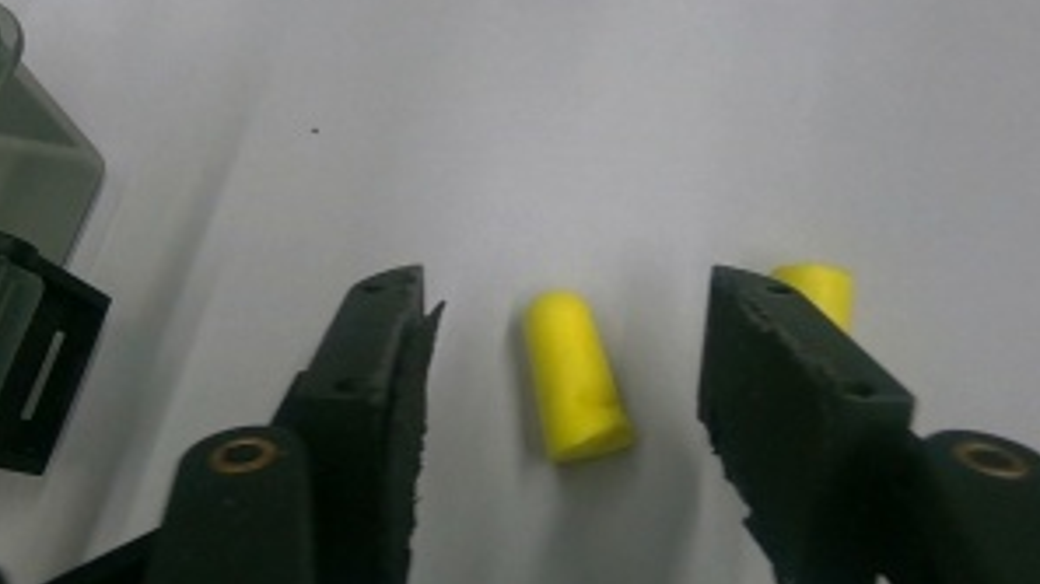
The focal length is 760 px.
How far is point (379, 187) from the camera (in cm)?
12.9
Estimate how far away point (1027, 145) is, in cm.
13.6
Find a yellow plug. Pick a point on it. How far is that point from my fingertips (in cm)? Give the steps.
Where the fingertips would meet: at (565, 330), depth ≈ 11.4 cm
Yellow plug: at (583, 375), depth ≈ 10.8 cm
Forward = object depth - fingertip depth = 10.8 - 11.4 = -0.6 cm
Right of the fingertips ≈ 0.2 cm
Down from the fingertips ≈ 0.6 cm
Total distance = sqrt(forward^2 + right^2 + down^2) = sqrt((-0.6)^2 + 0.2^2 + 0.6^2) = 0.9 cm
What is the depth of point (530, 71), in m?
0.138
